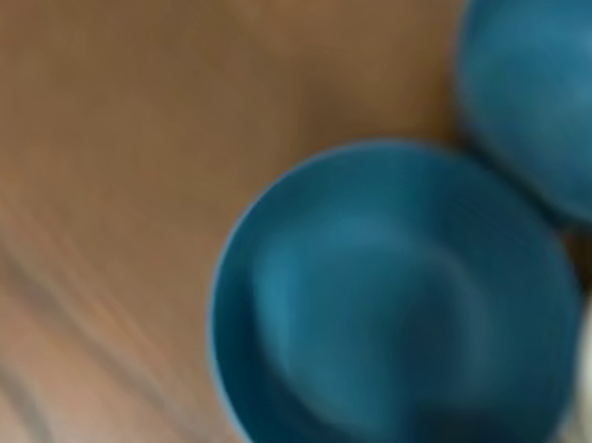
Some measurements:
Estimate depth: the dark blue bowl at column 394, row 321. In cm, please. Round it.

34cm

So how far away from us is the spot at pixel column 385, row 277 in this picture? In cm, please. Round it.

35cm

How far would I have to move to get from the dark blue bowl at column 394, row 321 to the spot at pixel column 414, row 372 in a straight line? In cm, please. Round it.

3cm

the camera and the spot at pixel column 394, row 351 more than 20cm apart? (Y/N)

Y

